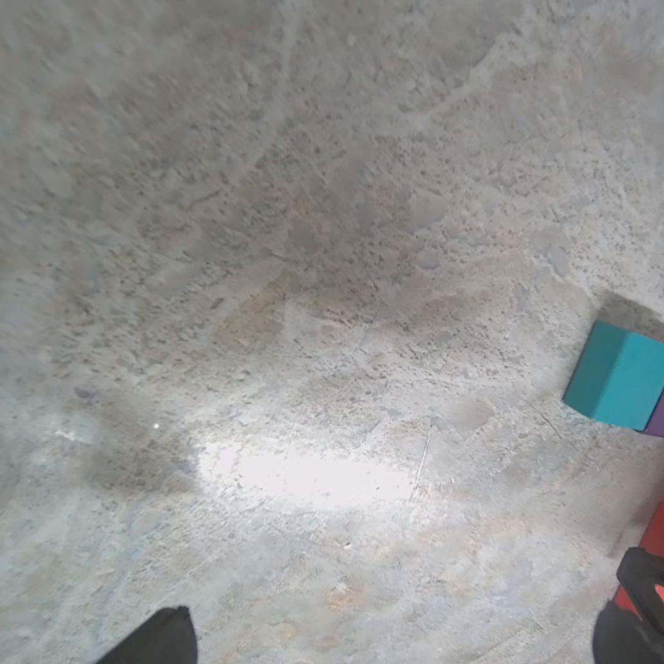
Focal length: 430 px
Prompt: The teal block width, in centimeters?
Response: 3.1 cm

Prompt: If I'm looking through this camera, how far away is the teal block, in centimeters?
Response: 14.4 cm

